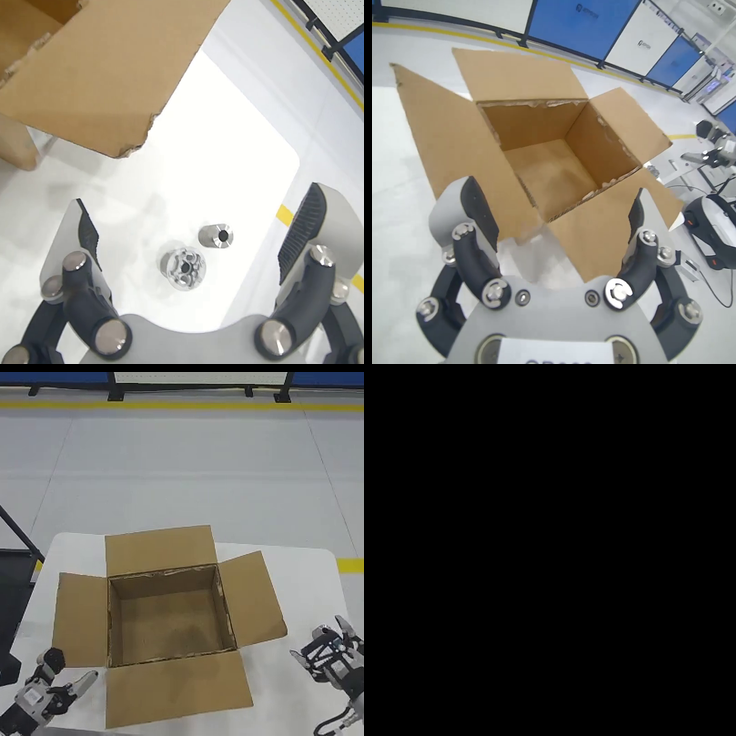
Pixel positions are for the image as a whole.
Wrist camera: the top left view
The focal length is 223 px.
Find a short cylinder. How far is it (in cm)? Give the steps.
Location: (216, 235)
Edges: (215, 224), (215, 248)
Size in pixels = 248 - 224 = 24 px
True size ~ 3.7 cm
Depth = focal length * true size / size in pixels = 223 * 3.7 / 24 = 34.4 cm
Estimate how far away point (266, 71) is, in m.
1.491
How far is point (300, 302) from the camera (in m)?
0.066
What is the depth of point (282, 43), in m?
1.649
